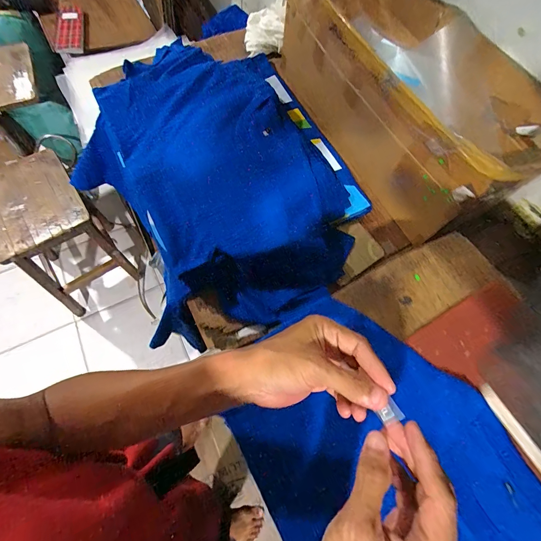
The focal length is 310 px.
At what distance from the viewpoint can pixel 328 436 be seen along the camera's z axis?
38.9 centimetres

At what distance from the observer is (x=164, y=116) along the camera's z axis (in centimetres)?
72.5

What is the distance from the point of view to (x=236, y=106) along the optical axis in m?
0.742

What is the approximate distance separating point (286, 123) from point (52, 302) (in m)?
1.598

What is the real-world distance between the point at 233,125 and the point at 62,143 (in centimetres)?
142.7

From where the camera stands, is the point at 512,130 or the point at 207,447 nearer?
the point at 512,130

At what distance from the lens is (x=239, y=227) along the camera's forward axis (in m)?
1.041

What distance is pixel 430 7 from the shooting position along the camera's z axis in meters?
0.609

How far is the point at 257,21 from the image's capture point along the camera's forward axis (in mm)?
863

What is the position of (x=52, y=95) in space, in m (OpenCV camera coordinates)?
(-1.108, -0.890, 1.511)

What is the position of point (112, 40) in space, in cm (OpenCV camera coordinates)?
(-94.3, -137.5, 176.6)

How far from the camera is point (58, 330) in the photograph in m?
1.433

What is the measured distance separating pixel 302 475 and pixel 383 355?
0.178 m

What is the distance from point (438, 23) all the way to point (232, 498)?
1.512 meters

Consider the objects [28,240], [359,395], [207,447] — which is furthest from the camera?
[207,447]

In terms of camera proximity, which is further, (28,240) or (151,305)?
(151,305)

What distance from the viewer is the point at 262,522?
1160 millimetres

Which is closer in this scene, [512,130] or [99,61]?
[512,130]

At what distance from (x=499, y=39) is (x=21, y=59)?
1.709 metres

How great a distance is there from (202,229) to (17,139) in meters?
1.226

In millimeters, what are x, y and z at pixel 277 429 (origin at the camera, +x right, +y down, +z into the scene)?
(8, 196, 394)

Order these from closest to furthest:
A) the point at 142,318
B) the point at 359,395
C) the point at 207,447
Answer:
the point at 359,395
the point at 207,447
the point at 142,318

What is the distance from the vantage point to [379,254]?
0.687m
